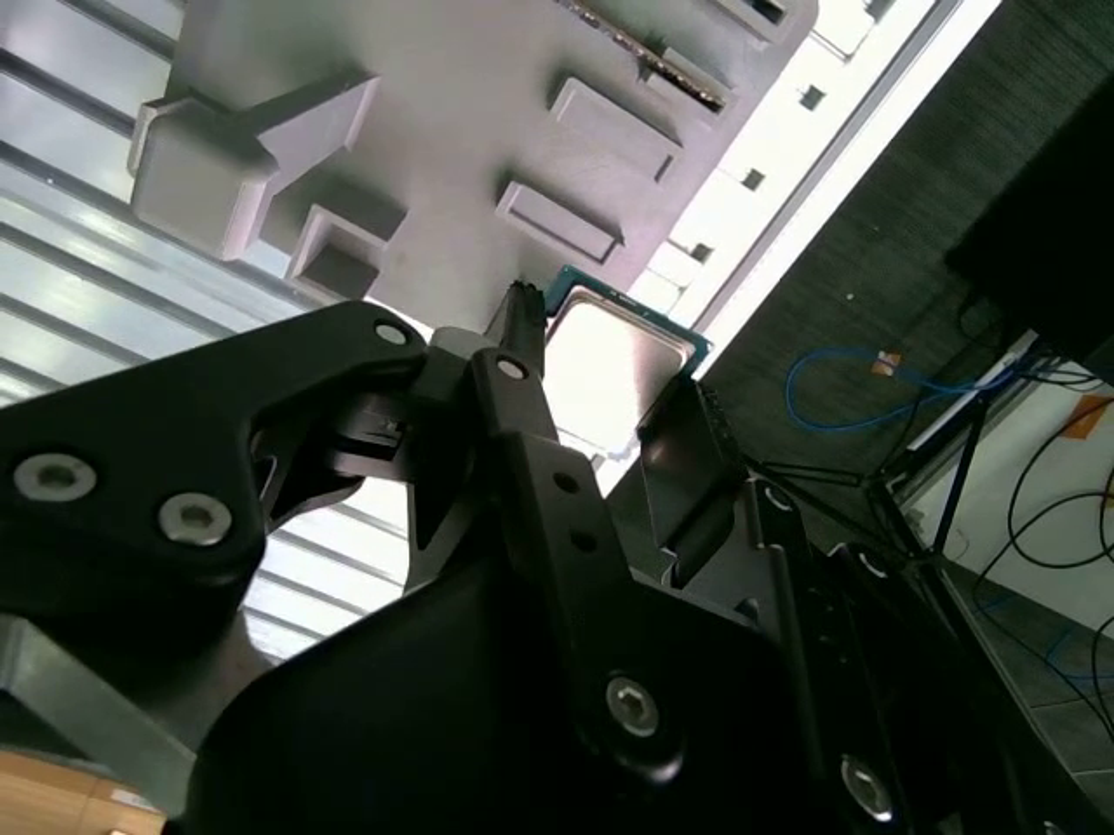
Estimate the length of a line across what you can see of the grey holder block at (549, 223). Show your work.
Physical span ≈ 5.5 cm
Edges: (502, 195), (608, 257)
Apparent span = √((608 − 502)² + (257 − 195)²) = 123 px
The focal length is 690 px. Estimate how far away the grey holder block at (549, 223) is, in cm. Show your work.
Distance = focal length × physical span ÷ apparent span = 690 × 5.5 ÷ 123 = 30.9 cm
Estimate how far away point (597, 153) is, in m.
0.297
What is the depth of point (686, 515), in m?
0.131
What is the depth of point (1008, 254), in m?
1.118
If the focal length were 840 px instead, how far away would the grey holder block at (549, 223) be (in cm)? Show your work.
Distance = focal length × physical span ÷ apparent span = 840 × 5.5 ÷ 123 = 37.6 cm
